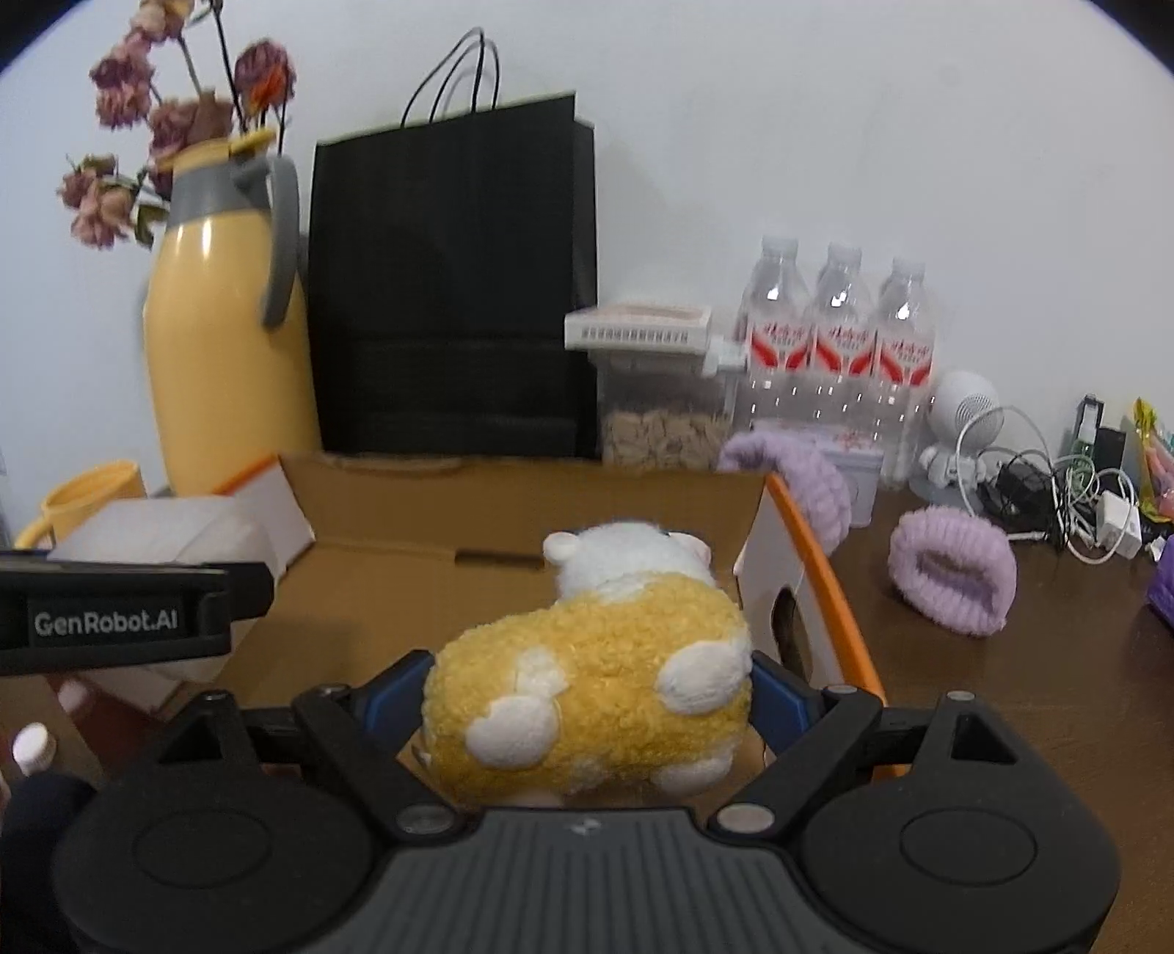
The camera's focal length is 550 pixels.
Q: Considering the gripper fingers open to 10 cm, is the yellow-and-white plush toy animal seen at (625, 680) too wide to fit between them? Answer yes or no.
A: no
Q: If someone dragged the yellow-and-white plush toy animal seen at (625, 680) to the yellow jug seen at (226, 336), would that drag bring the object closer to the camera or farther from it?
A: farther
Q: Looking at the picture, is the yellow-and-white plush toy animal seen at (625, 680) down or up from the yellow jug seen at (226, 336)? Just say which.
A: down
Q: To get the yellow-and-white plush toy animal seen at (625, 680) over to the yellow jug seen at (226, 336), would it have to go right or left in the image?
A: left
